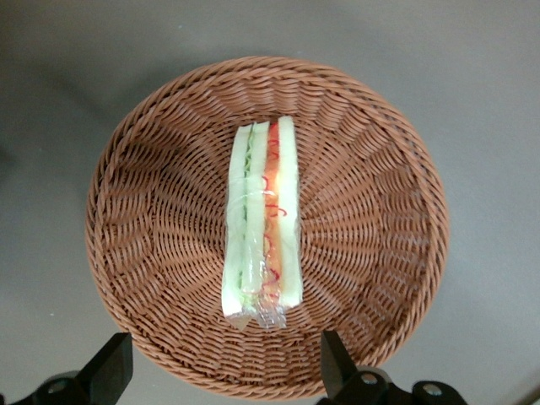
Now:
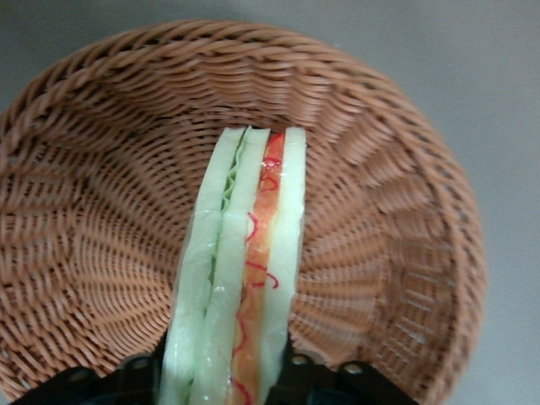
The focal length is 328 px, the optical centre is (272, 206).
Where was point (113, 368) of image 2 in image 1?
[201, 324]
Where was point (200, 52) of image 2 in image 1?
[211, 85]
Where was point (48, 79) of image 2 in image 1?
[124, 128]
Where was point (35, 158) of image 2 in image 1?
[122, 182]
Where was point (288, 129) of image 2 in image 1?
[279, 118]
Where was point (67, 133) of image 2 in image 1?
[137, 161]
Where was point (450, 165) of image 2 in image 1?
[392, 112]
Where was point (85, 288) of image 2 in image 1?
[168, 270]
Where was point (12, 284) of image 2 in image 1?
[124, 273]
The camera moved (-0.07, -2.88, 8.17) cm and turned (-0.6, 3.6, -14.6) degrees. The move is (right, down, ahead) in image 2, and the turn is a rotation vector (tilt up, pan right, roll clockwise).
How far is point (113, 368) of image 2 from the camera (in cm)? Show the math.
Match in image 1: (201, 324)
Lens distortion: small
With the camera's turn undone = (201, 324) rotated by (0.6, -3.6, 14.6) degrees = (152, 298)
Shift in y = 298 - 368 = -70 px
Pixels from centre = 298 - 206 = 92 px
Depth = (focal length × move down - pixels from centre × move ahead) / shift = (328 × (-2.88) - 92 × 8.17) / (-70) = (-944.64 - 751.64) / (-70) = -1696.28 / (-70) = 24.2 cm
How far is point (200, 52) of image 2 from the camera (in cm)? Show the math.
Match in image 1: (211, 85)
Lens distortion: small
With the camera's turn undone = (211, 85) rotated by (0.6, -3.6, 14.6) degrees = (223, 65)
Shift in x = 223 - 200 = 23 px
Pixels from centre = 223 - 272 = -49 px
Depth = (focal length × move right - pixels from centre × move ahead) / shift = (328 × (-0.07) - (-49) × 8.17) / 23 = (-22.96 - (-400.33)) / 23 = 377.37 / 23 = 16.4 cm
